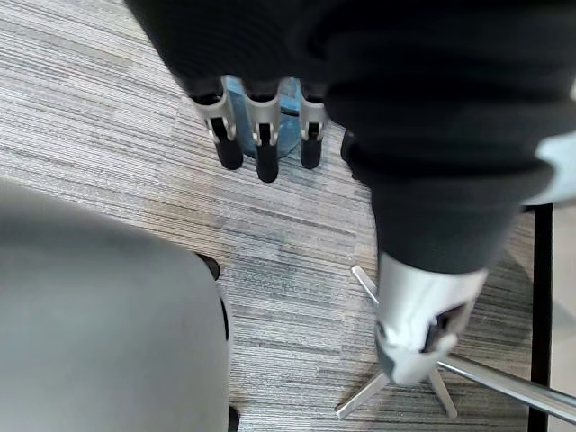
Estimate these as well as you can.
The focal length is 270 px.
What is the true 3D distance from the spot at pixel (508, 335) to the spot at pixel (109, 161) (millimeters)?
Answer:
Looks like 1054 mm.
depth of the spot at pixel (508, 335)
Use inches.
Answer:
It's about 29.5 in away.
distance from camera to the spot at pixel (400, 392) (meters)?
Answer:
It's about 0.624 m away.
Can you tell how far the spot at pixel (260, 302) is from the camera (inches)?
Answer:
The depth is 22.0 in.
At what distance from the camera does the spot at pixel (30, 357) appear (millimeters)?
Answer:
About 80 mm from the camera.
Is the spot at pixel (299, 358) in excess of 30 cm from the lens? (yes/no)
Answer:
yes
